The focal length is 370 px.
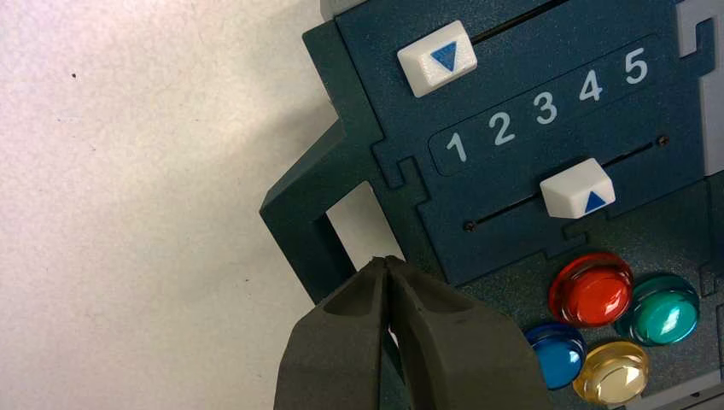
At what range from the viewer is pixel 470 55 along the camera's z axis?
10.1 cm

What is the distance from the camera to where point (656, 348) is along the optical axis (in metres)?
0.167

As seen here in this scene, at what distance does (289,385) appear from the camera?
0.070m

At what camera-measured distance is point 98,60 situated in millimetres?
177

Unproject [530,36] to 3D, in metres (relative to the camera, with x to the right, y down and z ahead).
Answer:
(0.051, -0.051, 0.110)

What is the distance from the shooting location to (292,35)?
184mm

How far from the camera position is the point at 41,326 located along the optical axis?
223mm

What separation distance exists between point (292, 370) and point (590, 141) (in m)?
0.117

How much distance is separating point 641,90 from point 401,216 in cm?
8.9

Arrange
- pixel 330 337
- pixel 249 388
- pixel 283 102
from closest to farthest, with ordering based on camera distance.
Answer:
pixel 330 337 → pixel 283 102 → pixel 249 388

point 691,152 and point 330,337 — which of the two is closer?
point 330,337

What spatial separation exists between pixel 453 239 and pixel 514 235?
23 mm

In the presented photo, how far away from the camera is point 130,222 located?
20.7cm

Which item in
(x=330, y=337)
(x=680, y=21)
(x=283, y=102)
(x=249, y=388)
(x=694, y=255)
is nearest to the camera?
(x=330, y=337)

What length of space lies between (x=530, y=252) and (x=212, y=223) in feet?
0.547

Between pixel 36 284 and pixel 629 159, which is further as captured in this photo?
pixel 36 284

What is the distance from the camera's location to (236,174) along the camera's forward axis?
20.4cm

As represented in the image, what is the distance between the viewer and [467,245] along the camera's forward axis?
0.438 ft

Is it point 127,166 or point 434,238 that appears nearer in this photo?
point 434,238

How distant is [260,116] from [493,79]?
0.125 metres

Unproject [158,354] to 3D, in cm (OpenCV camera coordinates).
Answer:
(-13.2, 9.6, 23.9)

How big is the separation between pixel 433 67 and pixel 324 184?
0.049 meters

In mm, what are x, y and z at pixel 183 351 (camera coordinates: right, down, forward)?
(-116, 95, 240)
